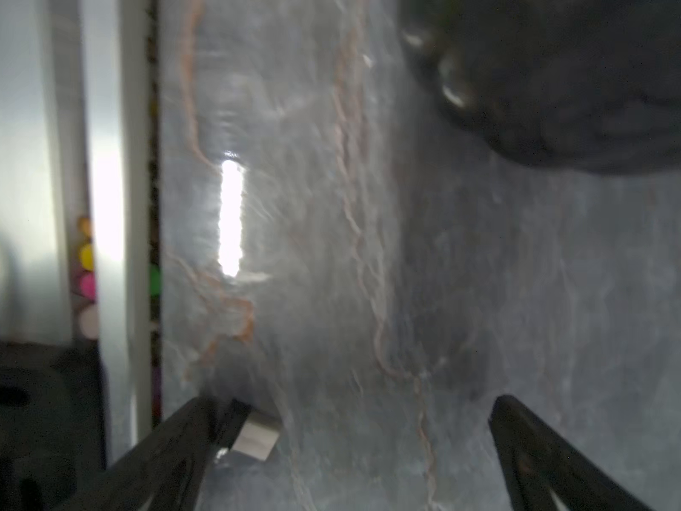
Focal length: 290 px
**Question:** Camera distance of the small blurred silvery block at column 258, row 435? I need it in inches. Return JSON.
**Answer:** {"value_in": 3.9}

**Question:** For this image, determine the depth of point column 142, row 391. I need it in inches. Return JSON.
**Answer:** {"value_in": 3.9}

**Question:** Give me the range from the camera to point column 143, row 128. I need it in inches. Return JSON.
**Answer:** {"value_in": 3.4}

